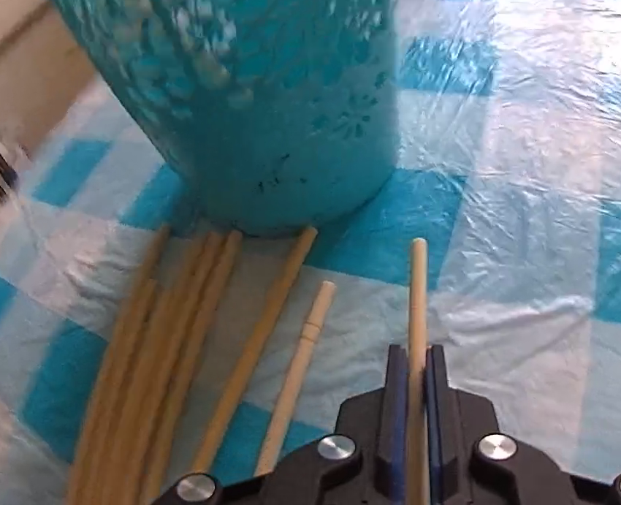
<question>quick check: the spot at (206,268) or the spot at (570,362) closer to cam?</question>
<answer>the spot at (570,362)</answer>
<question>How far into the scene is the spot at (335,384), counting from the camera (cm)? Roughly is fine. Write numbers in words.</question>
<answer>fourteen centimetres</answer>
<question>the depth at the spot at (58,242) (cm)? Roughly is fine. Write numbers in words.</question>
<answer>twenty-three centimetres</answer>
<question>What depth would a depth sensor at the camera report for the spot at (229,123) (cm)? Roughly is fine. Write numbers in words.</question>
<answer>thirteen centimetres</answer>
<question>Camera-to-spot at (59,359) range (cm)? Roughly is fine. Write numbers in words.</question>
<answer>eighteen centimetres</answer>
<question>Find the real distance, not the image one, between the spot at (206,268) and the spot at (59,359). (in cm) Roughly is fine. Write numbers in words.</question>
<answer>nine centimetres</answer>
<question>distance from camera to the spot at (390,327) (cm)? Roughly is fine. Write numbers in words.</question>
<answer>fifteen centimetres</answer>
